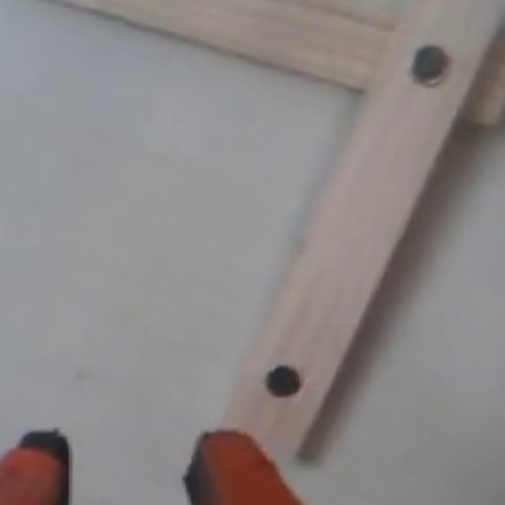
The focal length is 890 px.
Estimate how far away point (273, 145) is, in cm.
19.4
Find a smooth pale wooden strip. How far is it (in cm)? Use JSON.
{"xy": [404, 121], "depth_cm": 18.3}
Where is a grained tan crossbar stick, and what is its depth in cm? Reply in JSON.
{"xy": [240, 9], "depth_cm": 18.7}
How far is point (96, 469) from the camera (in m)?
0.205
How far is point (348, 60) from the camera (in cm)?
18.5
